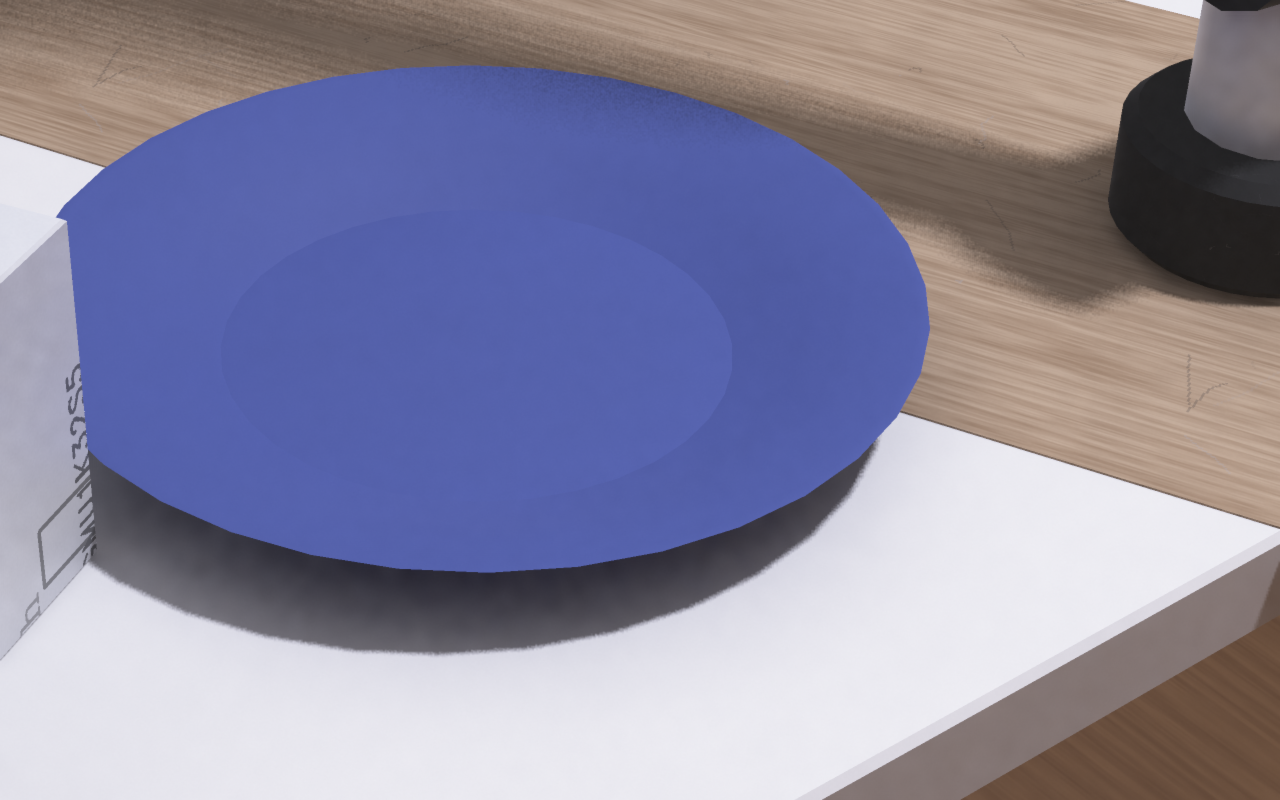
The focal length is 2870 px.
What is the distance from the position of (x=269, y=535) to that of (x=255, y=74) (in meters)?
0.25

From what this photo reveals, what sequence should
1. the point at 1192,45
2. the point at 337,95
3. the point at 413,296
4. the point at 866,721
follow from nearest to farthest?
the point at 866,721
the point at 413,296
the point at 337,95
the point at 1192,45

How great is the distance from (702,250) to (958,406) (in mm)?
87

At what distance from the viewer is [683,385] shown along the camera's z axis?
72.0 cm

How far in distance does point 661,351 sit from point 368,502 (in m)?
0.10

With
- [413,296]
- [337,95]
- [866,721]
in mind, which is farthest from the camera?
[337,95]

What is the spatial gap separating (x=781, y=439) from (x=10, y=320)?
0.19 m

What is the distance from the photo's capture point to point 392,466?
0.69m

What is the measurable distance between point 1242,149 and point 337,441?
0.25 meters

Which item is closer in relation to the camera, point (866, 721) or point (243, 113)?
point (866, 721)

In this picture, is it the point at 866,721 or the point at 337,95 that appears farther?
the point at 337,95

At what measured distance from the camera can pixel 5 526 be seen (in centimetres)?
61.9

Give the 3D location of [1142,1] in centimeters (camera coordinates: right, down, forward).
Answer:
(15.9, -12.6, 90.8)

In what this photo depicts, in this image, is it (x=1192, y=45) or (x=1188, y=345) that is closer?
(x=1188, y=345)

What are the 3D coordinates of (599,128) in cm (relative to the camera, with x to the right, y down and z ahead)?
(-1.1, -7.5, 79.8)

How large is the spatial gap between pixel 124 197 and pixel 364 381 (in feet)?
0.30

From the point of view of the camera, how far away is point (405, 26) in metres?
0.87

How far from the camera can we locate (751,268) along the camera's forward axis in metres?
0.76

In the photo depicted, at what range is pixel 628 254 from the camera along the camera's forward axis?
76.8cm

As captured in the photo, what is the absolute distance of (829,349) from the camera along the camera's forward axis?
2.360 ft

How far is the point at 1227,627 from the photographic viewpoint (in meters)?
0.69

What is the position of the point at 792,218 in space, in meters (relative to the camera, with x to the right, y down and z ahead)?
(0.041, -0.048, 0.764)

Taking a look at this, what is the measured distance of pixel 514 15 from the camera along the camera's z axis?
883mm
